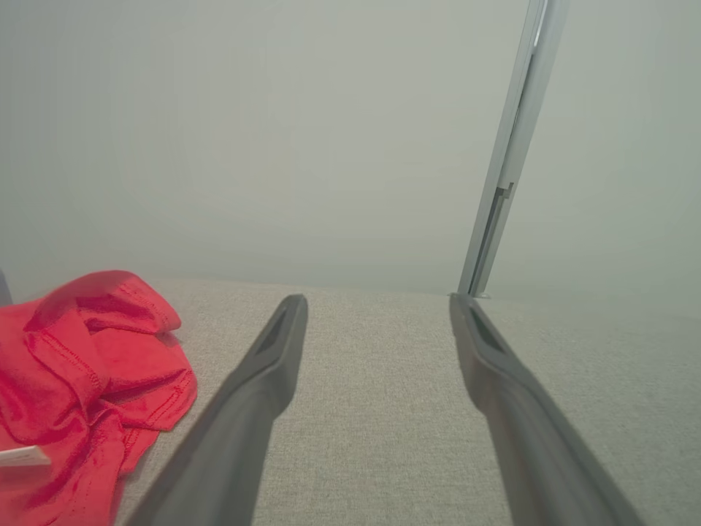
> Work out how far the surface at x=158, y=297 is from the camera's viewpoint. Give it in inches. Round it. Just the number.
13
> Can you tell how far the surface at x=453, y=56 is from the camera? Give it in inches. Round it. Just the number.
25
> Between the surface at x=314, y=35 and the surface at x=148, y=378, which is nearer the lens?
surface at x=148, y=378
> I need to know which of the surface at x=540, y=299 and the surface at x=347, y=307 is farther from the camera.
surface at x=540, y=299
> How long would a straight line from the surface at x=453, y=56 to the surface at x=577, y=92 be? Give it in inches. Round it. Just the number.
10
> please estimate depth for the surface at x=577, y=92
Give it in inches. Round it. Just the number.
26
